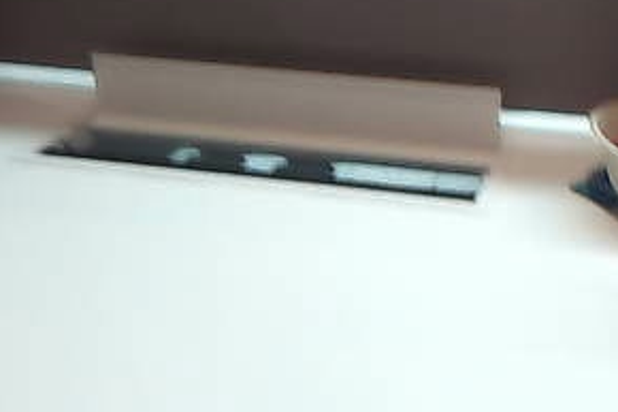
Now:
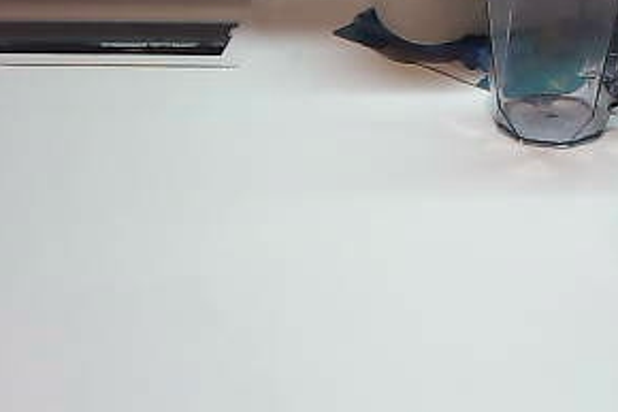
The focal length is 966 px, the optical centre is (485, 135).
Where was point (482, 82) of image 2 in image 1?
out of view
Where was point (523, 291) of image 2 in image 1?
out of view
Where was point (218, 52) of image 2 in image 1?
[470, 197]
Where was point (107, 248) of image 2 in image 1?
[383, 377]
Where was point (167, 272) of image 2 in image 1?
[430, 406]
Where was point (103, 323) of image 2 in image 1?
out of view
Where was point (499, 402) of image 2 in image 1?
out of view
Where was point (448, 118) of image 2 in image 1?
out of view
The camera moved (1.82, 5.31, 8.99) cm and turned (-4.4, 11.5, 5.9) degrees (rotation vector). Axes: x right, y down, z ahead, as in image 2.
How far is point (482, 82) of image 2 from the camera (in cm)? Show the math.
Match in image 1: out of view, so can't triangulate
Estimated depth ≈ 59.3 cm
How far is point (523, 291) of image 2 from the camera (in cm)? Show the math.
Match in image 1: out of view, so can't triangulate
Estimated depth ≈ 41.2 cm
